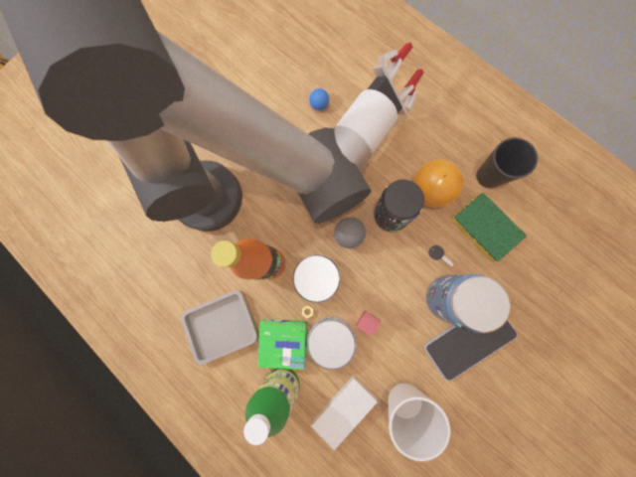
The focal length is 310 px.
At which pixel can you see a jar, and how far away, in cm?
(469, 302), 42.4 cm

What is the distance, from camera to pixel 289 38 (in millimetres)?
649

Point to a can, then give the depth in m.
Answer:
(331,343), 0.529 m

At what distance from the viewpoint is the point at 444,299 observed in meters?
0.453

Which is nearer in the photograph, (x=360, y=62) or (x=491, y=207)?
(x=491, y=207)

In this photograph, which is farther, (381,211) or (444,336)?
(444,336)

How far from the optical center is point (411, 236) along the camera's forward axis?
57.6 cm

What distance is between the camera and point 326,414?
52.6 cm

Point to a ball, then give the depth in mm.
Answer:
(319, 99), 586 mm

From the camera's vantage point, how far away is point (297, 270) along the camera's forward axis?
0.550 metres

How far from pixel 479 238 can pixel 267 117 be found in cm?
40.8

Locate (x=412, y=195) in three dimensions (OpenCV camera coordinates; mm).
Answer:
(141, -64, 463)

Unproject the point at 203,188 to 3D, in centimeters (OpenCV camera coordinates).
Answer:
(-16.5, -7.2, 44.8)

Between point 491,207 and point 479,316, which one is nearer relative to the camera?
point 479,316

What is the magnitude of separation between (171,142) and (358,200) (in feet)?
0.900

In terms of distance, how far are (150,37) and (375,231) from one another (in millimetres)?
440

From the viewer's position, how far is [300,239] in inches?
23.31

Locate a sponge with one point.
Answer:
(488, 228)

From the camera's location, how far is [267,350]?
21.40 inches

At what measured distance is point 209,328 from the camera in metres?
0.582

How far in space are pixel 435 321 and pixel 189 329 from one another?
44.5 centimetres
